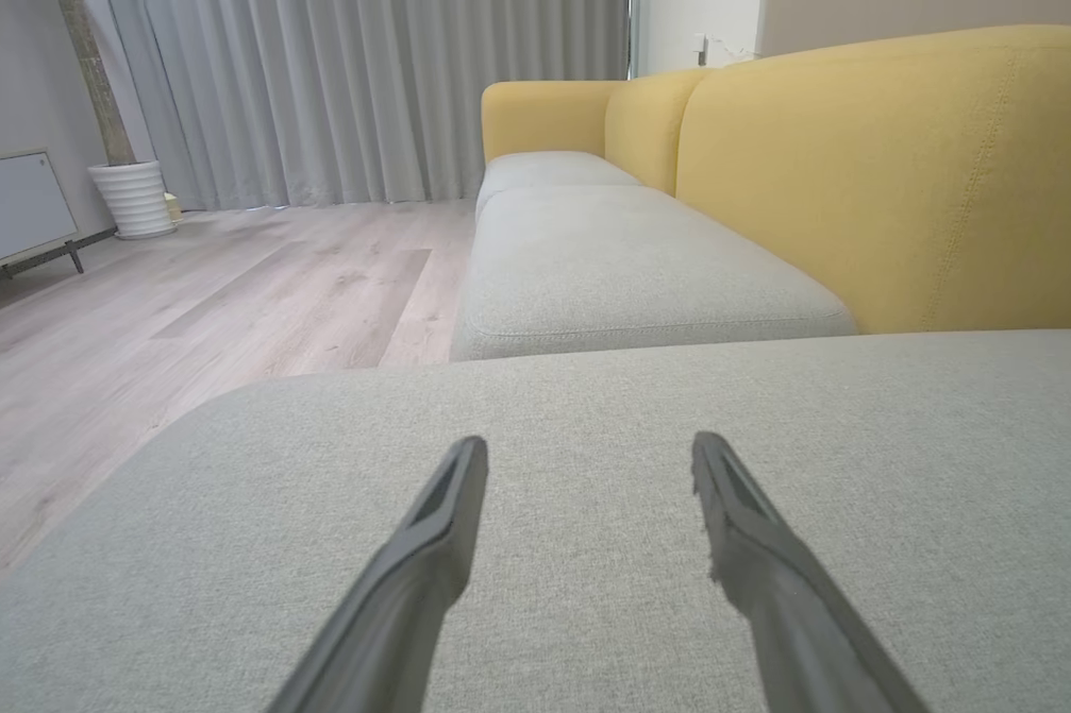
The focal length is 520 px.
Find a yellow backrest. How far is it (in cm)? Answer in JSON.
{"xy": [938, 163], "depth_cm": 61.9}
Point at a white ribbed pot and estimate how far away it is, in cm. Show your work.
Location: (130, 184)
Opposite edges: (108, 206), (164, 190)
Apparent size = sqrt((164 - 108)**2 + (206 - 190)**2) = 58 px
Real size ~ 28.2 cm
Distance from the camera = focal length * real size / apparent size = 520 * 28.2 / 58 = 252.8 cm
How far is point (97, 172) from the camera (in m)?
2.529
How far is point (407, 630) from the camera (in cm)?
6.8
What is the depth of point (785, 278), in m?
0.769
